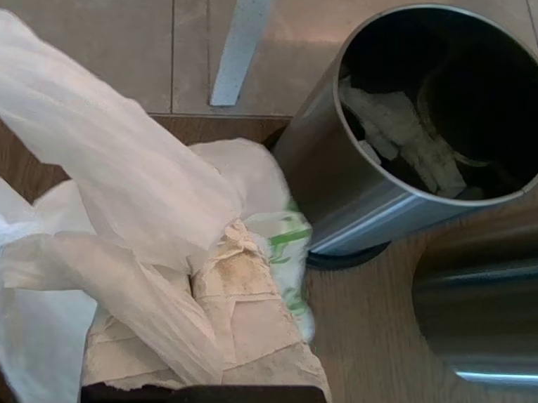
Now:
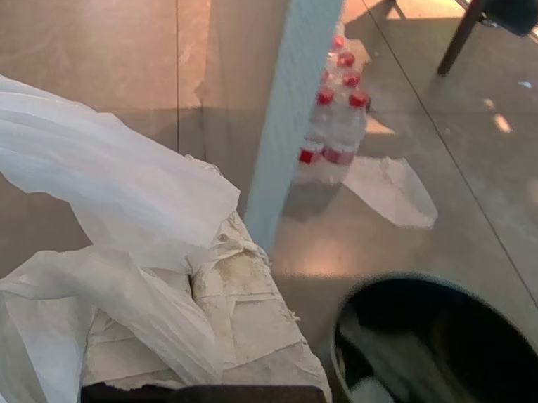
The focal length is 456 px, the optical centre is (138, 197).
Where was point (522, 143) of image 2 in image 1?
out of view
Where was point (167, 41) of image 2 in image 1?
out of view
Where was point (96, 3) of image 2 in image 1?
out of view
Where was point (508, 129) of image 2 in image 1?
out of view
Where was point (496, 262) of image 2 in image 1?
[516, 27]
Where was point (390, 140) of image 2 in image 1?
out of view
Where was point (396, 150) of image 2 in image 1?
out of view
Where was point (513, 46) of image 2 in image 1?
out of view
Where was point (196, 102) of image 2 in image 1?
out of view
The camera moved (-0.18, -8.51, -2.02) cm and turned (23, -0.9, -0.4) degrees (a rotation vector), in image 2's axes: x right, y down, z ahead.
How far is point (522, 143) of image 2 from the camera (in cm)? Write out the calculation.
Match in image 1: out of view, so can't triangulate
Depth ≈ 105.5 cm
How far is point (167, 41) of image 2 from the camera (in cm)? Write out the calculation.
Match in image 1: out of view, so can't triangulate
Depth ≈ 134.9 cm
